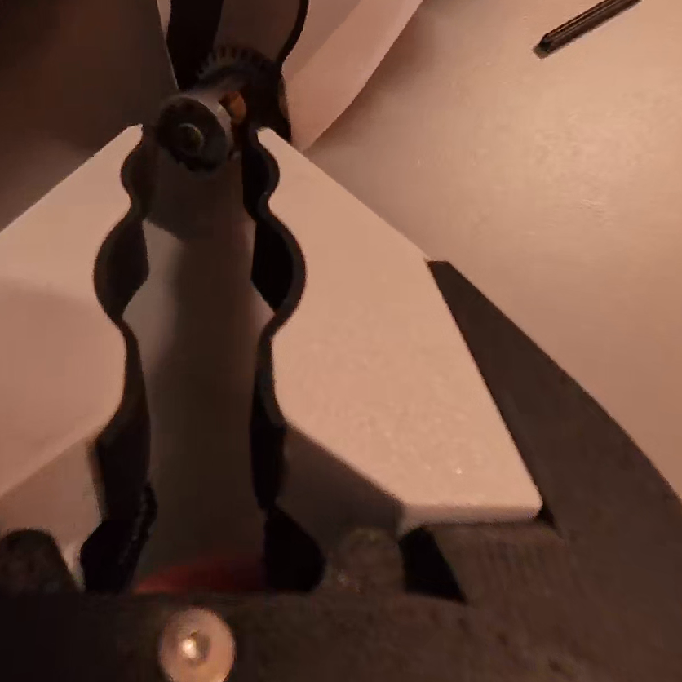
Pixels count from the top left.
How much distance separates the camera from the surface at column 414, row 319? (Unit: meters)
0.090 meters

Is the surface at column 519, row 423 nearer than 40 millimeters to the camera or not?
no

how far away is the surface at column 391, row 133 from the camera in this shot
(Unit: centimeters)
16.6 centimeters

